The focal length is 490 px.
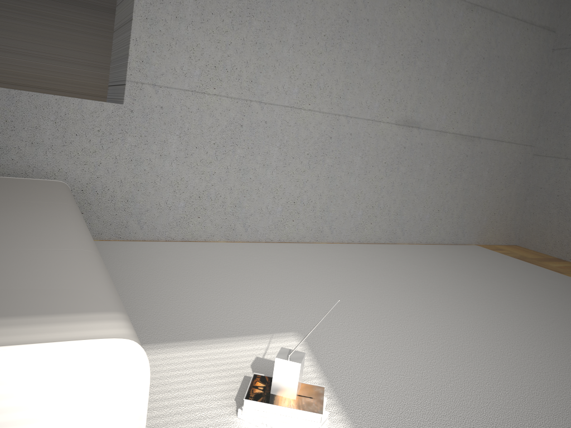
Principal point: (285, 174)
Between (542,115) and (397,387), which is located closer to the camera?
(397,387)

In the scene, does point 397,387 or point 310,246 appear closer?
point 397,387

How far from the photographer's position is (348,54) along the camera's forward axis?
14.4 feet

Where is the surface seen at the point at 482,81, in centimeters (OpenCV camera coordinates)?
(208, -98, 521)

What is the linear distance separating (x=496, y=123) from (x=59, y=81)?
582 centimetres

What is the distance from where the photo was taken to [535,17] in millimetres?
5451

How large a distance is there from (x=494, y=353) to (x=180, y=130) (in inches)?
102

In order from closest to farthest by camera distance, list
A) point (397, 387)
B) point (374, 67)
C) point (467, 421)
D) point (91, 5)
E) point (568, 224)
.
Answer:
point (467, 421)
point (397, 387)
point (374, 67)
point (568, 224)
point (91, 5)

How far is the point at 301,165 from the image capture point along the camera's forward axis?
435 centimetres

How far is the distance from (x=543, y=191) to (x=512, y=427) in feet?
14.3

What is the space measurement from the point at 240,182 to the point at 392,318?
1770 millimetres

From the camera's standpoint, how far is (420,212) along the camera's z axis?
16.7 feet

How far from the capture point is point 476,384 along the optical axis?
7.14ft

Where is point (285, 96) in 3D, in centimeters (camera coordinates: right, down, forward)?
(0, -66, 418)

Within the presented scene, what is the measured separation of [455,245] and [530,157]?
147cm

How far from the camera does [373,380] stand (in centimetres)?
208

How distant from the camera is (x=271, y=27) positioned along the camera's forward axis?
4025 mm

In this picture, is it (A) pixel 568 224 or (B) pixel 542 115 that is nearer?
(A) pixel 568 224

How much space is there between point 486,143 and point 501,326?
9.40ft

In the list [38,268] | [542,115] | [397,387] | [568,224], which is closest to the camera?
[38,268]

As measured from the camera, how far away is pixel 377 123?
15.3 feet

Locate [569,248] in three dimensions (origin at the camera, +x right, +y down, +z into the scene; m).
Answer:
(3.06, 0.79, 5.31)

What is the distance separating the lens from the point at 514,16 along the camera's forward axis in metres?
5.30
